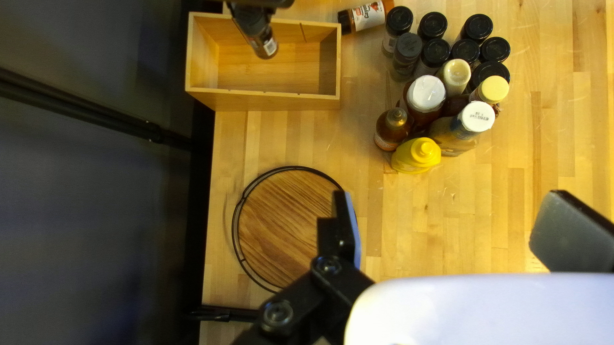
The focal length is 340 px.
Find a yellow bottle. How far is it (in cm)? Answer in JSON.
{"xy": [416, 155], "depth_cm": 51.7}
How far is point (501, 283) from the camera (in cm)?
7.8
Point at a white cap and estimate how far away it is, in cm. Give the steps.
Pixel: (425, 96)
Edge pixels: (413, 108), (439, 79)
Apparent size = sqrt((439 - 413)**2 + (108 - 79)**2) = 39 px
Actual size ~ 5.8 cm
Distance from the camera = focal length * actual size / apparent size = 340 * 5.8 / 39 = 50.6 cm
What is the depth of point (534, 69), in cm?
63.2
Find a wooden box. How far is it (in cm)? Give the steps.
Pixel: (237, 81)
Edge pixels: (187, 60), (339, 69)
Apparent size = sqrt((339 - 187)**2 + (69 - 60)**2) = 152 px
Actual size ~ 29.2 cm
Distance from the camera = focal length * actual size / apparent size = 340 * 29.2 / 152 = 65.3 cm
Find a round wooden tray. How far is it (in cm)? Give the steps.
Pixel: (286, 199)
Edge pixels: (255, 281), (301, 166)
Apparent size = sqrt((301 - 255)**2 + (281 - 166)**2) = 124 px
Actual size ~ 24.1 cm
Distance from the camera = focal length * actual size / apparent size = 340 * 24.1 / 124 = 66.1 cm
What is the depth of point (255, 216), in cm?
66.0
